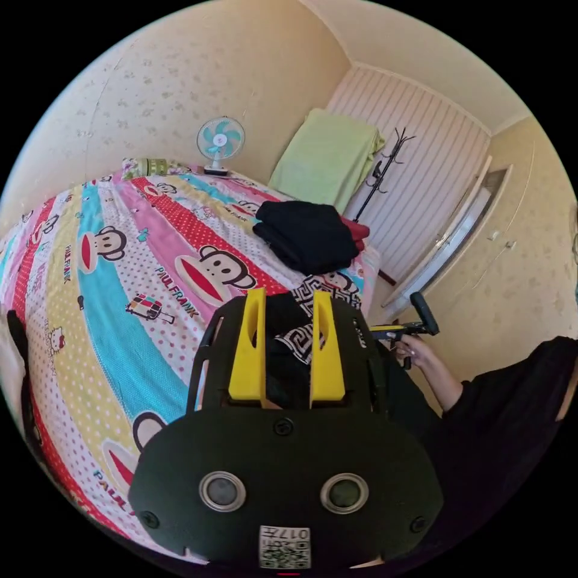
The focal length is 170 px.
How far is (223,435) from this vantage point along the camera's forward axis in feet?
0.14

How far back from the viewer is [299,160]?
1.78 metres

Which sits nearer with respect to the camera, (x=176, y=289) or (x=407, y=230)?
(x=176, y=289)

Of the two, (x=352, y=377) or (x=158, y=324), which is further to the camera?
(x=158, y=324)

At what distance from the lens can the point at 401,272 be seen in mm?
2456

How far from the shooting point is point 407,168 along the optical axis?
1.52 meters

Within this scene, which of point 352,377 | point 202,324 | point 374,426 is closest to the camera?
point 374,426

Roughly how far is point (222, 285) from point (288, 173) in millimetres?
2171

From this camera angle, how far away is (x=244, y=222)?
0.71m

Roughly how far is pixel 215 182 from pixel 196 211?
0.61m

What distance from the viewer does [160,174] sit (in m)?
0.80

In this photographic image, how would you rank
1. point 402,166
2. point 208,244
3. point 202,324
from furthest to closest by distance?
point 402,166 → point 208,244 → point 202,324

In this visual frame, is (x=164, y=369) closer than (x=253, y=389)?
No

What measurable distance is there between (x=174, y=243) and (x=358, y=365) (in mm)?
601

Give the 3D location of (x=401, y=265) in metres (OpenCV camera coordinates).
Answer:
(1.772, -0.470, 2.404)

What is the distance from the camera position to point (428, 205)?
5.439 ft

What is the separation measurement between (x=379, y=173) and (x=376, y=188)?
0.22 metres

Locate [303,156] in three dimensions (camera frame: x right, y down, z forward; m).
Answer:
(0.131, -1.763, 1.746)

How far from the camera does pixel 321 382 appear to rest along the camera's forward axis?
6.6 cm

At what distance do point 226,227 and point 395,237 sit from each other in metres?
2.48

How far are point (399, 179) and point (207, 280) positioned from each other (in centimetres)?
253.1

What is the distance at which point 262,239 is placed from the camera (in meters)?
0.66

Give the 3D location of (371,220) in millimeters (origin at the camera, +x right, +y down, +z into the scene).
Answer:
(1159, -1104, 2215)
